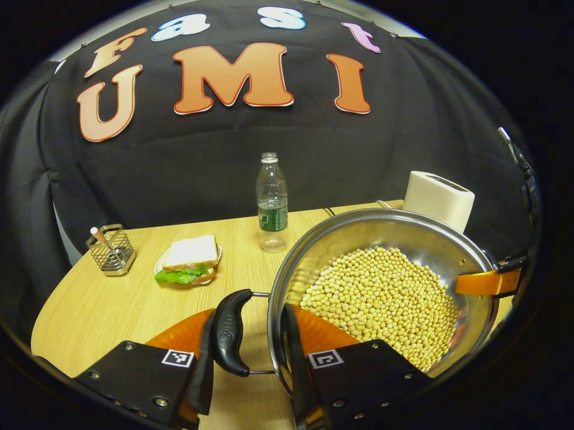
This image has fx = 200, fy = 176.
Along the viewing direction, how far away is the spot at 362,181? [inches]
26.5in

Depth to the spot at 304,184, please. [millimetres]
630mm

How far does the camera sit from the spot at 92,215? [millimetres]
478mm

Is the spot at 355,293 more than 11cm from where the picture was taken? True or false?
true

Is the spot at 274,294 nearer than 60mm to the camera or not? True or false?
false

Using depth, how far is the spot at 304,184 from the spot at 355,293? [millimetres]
489mm

